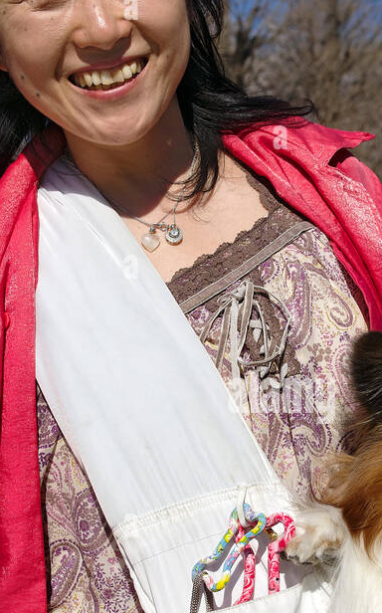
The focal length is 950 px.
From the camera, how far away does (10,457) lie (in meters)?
1.67

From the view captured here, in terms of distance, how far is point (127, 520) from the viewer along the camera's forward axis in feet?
5.29

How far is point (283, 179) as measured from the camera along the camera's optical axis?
209 centimetres

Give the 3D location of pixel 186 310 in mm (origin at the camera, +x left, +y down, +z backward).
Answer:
(8, 10, -1840)

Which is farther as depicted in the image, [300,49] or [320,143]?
[300,49]

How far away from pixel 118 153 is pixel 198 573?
34.8 inches

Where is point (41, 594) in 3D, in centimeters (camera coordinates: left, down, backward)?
(27, 51, -168)

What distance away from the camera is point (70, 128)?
1898 millimetres

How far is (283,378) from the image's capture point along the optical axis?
1845 millimetres

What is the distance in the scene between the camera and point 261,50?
47.2ft

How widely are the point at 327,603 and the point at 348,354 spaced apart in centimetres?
51

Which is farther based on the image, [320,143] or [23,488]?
[320,143]

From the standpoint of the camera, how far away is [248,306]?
1847 mm

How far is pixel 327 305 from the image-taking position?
193cm

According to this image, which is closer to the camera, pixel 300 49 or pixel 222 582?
pixel 222 582

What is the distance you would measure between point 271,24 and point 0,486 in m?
13.1

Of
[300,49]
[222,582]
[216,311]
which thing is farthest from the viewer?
[300,49]

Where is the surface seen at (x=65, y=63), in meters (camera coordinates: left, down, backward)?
(0.22, -0.44, -1.85)

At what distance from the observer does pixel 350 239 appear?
2.02 m

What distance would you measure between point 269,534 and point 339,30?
20.3 m

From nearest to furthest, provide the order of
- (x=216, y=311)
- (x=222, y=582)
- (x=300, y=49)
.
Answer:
(x=222, y=582) → (x=216, y=311) → (x=300, y=49)

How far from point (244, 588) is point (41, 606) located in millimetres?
376

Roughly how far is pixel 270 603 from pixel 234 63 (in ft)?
35.2
